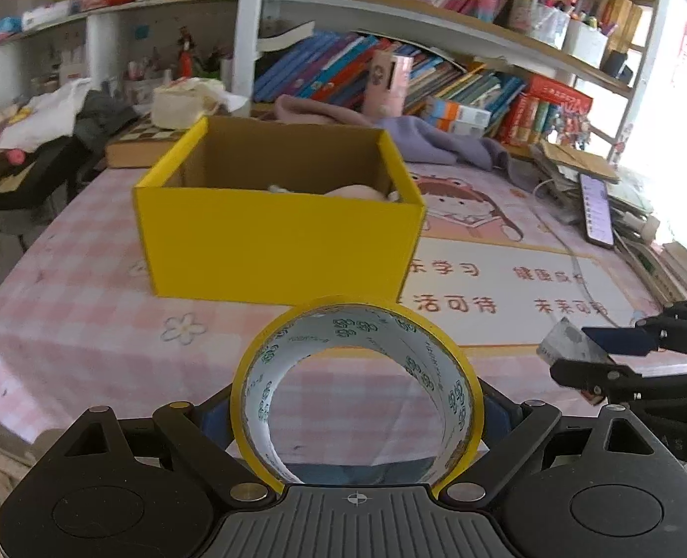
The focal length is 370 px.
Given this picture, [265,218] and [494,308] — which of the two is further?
[494,308]

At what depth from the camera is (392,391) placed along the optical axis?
1.004 feet

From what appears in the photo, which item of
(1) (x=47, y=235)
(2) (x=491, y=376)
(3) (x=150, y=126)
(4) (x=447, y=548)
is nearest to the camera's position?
(4) (x=447, y=548)

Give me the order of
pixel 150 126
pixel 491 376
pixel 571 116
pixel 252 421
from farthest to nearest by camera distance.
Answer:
pixel 571 116, pixel 150 126, pixel 491 376, pixel 252 421

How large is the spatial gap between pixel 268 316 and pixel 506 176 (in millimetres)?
656

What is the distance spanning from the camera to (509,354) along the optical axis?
1.094 ft

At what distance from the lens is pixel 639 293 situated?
0.47m

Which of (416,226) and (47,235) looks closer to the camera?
(416,226)

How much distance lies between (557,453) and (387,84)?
2.408 ft

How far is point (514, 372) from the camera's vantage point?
31.6 centimetres

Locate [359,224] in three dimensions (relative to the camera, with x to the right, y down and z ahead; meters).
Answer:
(0.013, -0.043, 0.288)

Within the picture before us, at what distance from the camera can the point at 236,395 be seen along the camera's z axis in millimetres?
117

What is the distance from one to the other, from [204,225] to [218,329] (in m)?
0.09

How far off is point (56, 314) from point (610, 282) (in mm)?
738

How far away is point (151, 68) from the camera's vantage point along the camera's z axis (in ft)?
2.43

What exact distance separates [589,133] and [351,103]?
0.64 meters

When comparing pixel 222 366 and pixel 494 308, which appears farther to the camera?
pixel 494 308

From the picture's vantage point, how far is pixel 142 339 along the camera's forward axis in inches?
11.20

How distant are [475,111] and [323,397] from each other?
2.350 feet

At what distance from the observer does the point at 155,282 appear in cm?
31.2

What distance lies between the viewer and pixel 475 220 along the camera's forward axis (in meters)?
0.54

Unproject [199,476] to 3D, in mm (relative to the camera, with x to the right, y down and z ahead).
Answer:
(-30, 39, 63)

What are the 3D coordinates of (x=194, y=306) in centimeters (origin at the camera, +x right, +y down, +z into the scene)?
(-13.8, 2.4, 32.3)
